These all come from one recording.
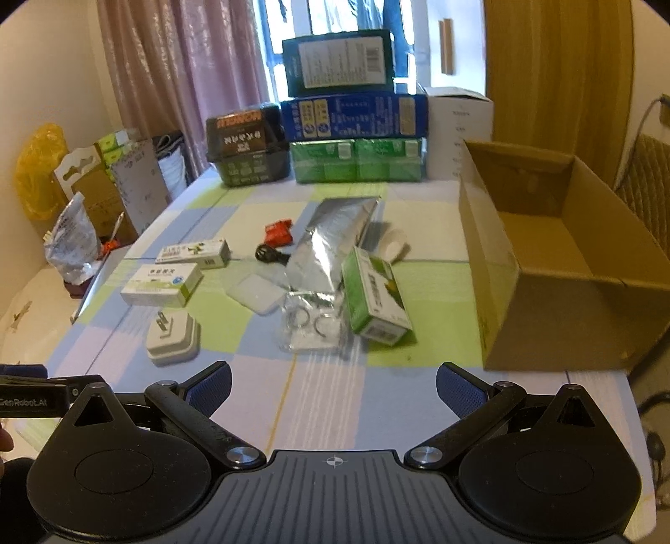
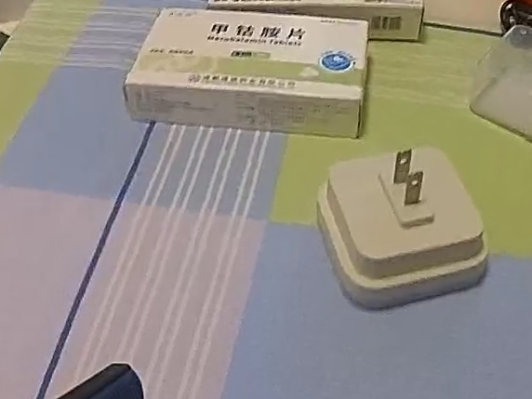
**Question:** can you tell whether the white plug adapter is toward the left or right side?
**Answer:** right

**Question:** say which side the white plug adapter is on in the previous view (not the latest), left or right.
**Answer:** left

